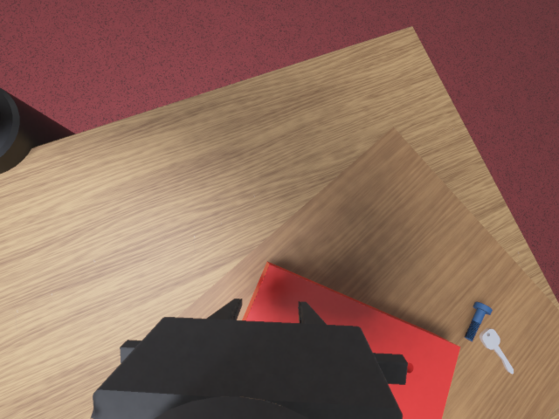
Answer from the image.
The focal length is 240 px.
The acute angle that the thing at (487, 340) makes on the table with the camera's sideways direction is 59 deg.
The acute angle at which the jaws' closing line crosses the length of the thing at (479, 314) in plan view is 58 deg.
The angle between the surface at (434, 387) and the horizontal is 0 deg.
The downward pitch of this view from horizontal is 80 deg.
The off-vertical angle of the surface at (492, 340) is 89 deg.
